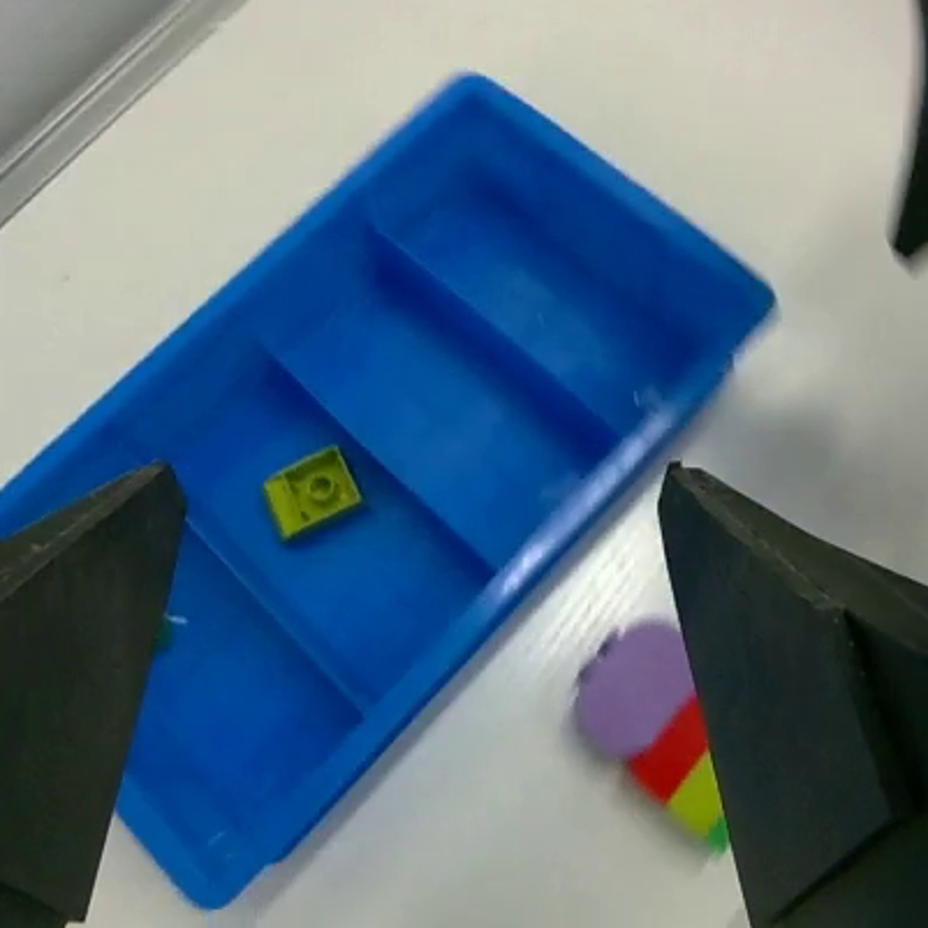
### Does aligning the hand with the small yellow-green lego at column 313, row 491 involve moving right?
A. Yes
B. No
B. No

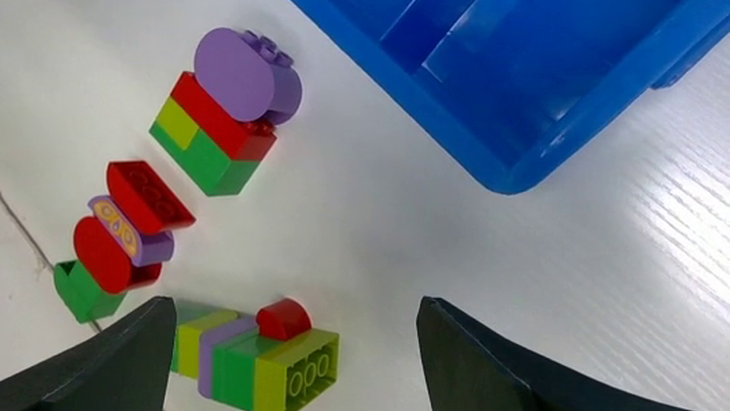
### Does aligning the hand with the tray at column 472, row 21 involve moving right?
A. Yes
B. No
A. Yes

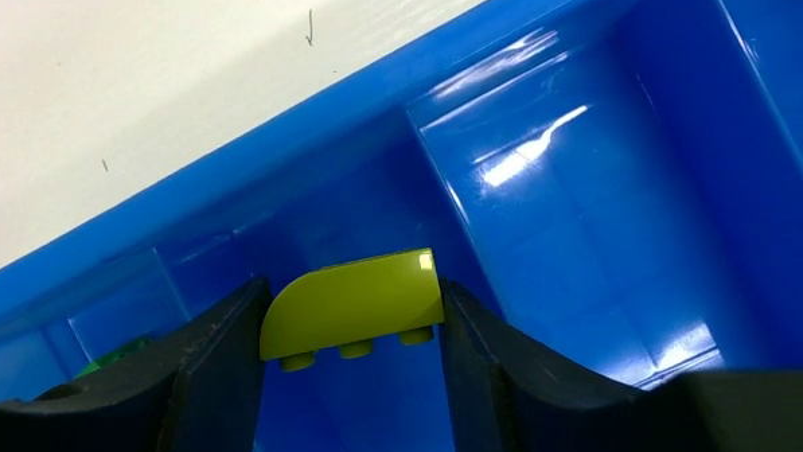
### Does aligning the hand with the bright blue plastic tray at column 546, row 168 involve moving right?
A. Yes
B. No
A. Yes

